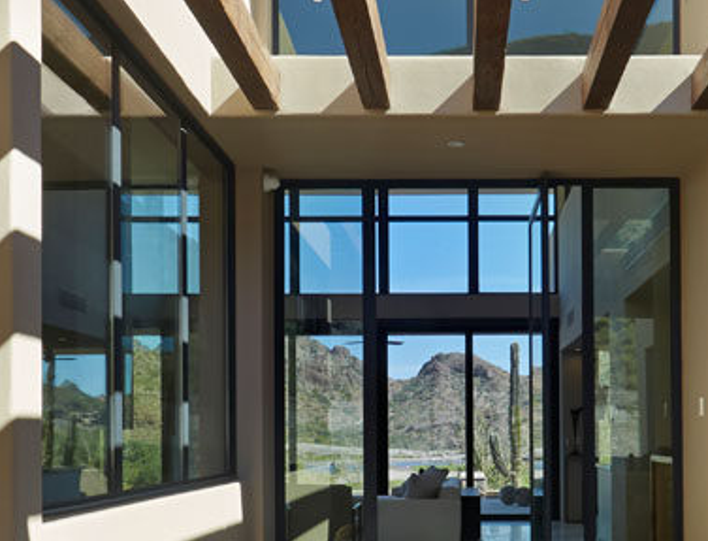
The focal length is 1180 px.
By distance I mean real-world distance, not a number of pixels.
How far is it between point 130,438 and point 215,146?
2.23 metres

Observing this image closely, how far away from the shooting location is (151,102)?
5.32m

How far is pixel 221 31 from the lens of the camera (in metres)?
4.66

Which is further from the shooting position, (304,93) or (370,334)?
(370,334)

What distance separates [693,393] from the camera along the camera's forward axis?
6.99m

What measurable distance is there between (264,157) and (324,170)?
499 mm

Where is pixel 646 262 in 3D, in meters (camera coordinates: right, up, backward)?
(1.88, 0.05, -7.43)

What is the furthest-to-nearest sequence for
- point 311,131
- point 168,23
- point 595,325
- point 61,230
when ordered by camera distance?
point 595,325 → point 311,131 → point 168,23 → point 61,230

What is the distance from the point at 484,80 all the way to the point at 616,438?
3095mm

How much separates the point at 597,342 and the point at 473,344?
6.51m

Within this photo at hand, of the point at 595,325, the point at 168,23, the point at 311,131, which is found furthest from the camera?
the point at 595,325

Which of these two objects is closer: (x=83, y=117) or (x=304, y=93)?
(x=83, y=117)

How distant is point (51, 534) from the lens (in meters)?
3.81

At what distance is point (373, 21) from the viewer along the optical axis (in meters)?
4.61

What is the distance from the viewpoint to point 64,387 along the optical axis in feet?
13.7

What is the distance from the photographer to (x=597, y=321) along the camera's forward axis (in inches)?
294

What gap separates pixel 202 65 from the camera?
5.82m

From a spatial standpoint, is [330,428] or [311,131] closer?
[311,131]

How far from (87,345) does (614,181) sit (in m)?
4.09

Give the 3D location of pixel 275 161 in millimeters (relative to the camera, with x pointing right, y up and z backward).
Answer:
(-463, 655, -7104)

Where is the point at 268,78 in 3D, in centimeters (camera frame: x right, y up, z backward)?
(-40, 90, -553)

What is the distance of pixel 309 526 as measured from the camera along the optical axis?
7.41m

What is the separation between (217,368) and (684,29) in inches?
130
